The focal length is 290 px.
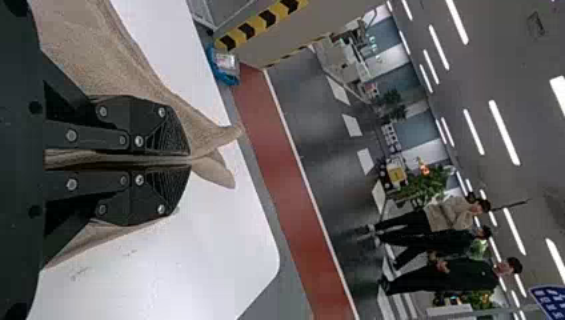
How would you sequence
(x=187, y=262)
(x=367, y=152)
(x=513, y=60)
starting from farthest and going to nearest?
(x=367, y=152), (x=513, y=60), (x=187, y=262)

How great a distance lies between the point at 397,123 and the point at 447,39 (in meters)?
7.212

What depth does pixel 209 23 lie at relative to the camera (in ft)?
7.291

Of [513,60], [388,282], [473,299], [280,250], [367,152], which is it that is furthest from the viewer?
[367,152]

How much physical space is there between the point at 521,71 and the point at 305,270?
3901 millimetres

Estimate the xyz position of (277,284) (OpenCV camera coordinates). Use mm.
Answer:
(-64, 888, 2036)

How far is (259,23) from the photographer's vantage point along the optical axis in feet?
7.225

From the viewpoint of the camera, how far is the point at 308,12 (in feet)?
7.477

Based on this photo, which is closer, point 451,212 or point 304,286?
point 304,286

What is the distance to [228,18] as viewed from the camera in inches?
89.11

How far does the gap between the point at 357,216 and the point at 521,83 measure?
2967 millimetres

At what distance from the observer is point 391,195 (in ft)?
27.358

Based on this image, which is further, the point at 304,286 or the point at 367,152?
the point at 367,152

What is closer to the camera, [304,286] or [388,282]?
[304,286]

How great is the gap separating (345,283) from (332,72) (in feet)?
18.201

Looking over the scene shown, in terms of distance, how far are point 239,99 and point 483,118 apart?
19.943ft

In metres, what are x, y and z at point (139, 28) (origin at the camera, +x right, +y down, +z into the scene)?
(-0.215, -0.189, 0.418)

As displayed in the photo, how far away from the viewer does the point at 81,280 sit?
0.812 feet

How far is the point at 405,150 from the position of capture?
1355.5 centimetres

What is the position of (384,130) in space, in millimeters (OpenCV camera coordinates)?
(4608, -1361, 13655)

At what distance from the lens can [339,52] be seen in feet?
21.513

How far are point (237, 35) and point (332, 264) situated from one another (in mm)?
2388

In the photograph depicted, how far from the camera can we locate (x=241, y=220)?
46.9 cm
